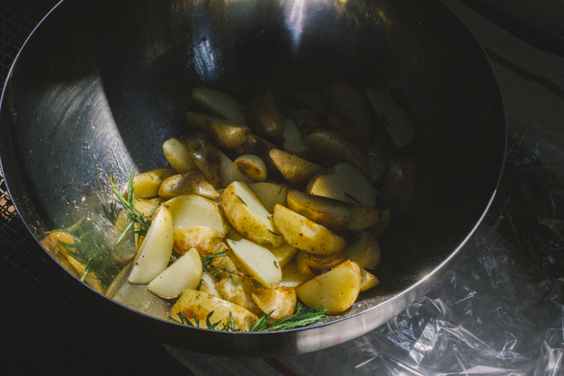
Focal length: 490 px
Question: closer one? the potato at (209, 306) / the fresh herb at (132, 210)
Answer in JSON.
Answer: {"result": "potato"}

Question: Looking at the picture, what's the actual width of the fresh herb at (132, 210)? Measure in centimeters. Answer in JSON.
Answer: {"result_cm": 2.6}

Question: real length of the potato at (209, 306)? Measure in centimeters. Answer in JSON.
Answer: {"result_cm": 5.6}

